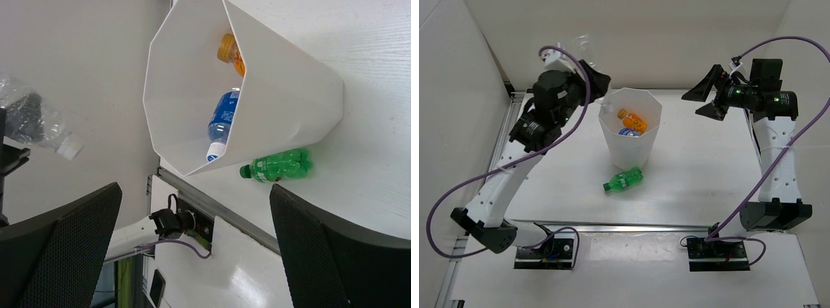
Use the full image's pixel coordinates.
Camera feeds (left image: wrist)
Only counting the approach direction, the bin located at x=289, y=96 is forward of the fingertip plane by 16.5 cm.
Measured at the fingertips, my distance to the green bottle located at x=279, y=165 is 37.0 cm.
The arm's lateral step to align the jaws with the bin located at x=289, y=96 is 10.5 cm to the right.
